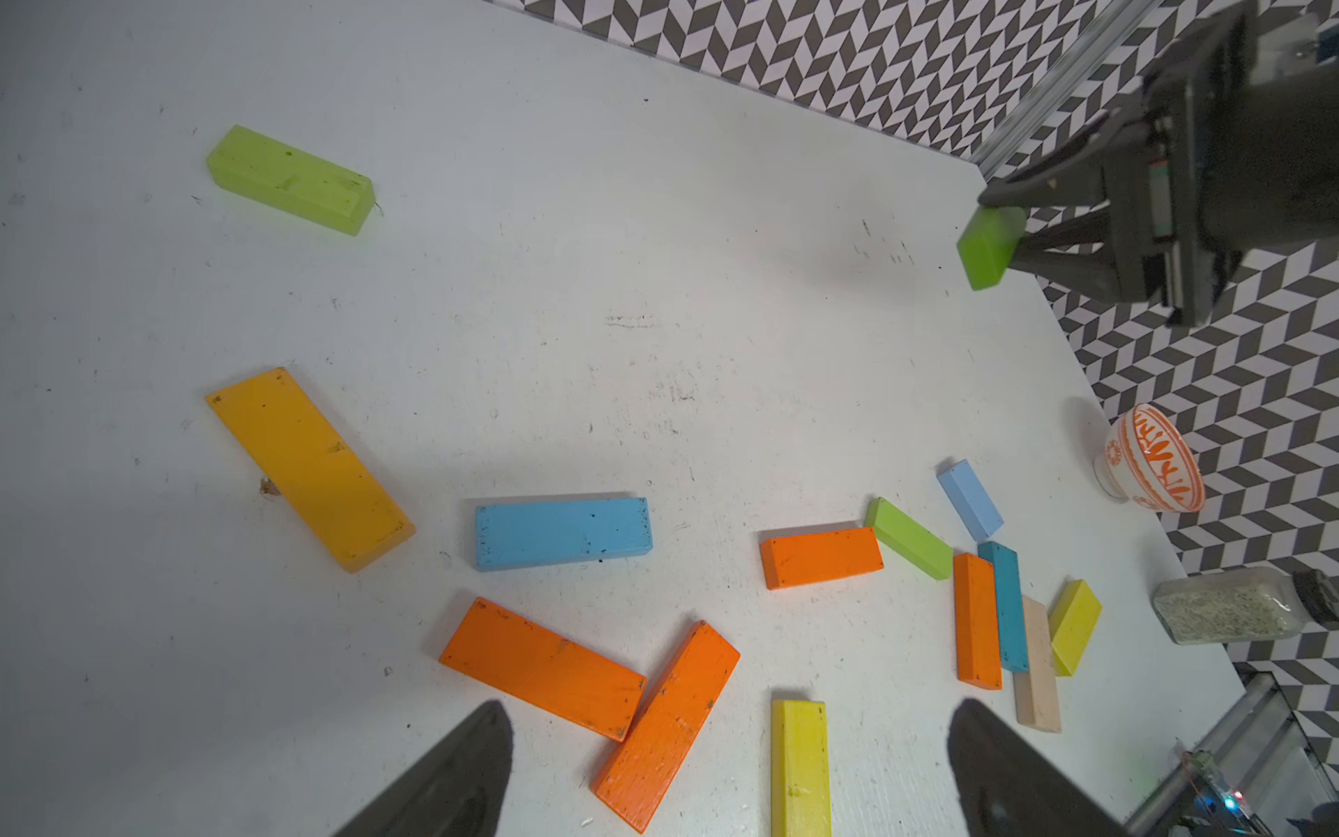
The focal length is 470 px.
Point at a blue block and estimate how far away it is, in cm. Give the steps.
Pixel: (564, 531)
Edge pixels: (475, 538), (650, 524)
Span in pixels = sqrt((650 - 475)**2 + (538 - 524)**2) = 176 px
Physical span ~ 8.8 cm
Depth = focal length * physical span / span in pixels = 470 * 8.8 / 176 = 23.5 cm
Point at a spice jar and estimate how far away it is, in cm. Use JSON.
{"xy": [1232, 604], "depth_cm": 41.8}
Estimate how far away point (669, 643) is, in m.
0.259
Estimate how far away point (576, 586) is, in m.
0.250
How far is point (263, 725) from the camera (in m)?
0.180
